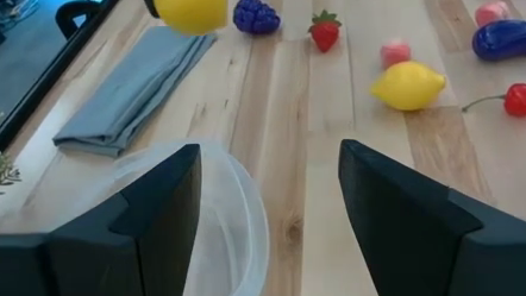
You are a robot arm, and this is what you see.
Pushed sideways the short way to the frame's border, which border does the grey-blue cloth near 100,131 hit, left or right? Format: JSON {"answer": "left"}
If the red strawberry near 325,29 slid a bit rightward in the camera's view, would the room between it and the gripper become smaller or larger? Format: JSON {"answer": "larger"}
